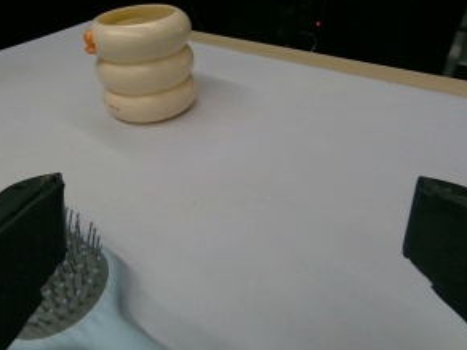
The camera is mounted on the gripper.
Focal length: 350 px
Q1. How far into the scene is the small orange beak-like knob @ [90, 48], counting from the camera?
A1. 32.9 cm

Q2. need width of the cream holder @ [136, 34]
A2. 9.4 cm

